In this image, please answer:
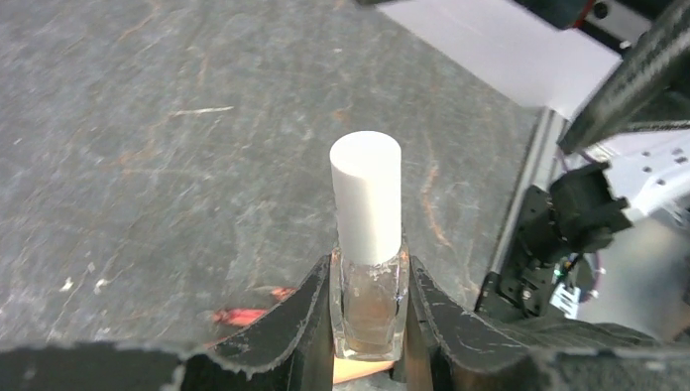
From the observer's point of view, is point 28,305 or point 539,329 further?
point 539,329

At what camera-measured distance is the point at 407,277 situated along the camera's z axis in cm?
12.0

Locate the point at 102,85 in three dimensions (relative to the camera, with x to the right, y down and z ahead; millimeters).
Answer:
(-261, -118, 485)

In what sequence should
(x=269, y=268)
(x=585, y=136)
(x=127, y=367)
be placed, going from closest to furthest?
1. (x=127, y=367)
2. (x=585, y=136)
3. (x=269, y=268)

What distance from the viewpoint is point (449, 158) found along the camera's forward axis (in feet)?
1.968

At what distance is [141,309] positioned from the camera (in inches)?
15.05

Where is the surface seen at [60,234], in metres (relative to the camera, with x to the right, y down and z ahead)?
(-0.250, 0.035, 0.394)

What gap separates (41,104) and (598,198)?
22.92 inches

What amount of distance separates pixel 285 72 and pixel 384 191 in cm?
52.4

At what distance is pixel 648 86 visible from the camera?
3.46 inches

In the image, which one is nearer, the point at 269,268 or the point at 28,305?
the point at 28,305

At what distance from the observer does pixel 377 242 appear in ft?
0.335

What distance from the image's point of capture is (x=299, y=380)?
0.199 ft

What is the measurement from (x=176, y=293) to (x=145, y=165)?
141 millimetres

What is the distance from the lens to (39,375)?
0.033 metres

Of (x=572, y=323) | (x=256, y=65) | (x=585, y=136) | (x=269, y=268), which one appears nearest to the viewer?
(x=585, y=136)

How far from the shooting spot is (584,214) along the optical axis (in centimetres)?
44.2

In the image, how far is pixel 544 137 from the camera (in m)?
0.694

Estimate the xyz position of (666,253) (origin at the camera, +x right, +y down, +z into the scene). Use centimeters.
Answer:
(52.1, 9.3, 64.9)

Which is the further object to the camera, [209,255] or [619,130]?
[209,255]

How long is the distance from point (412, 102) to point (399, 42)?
13.0 centimetres

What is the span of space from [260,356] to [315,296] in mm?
37

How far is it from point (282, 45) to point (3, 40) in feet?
0.992
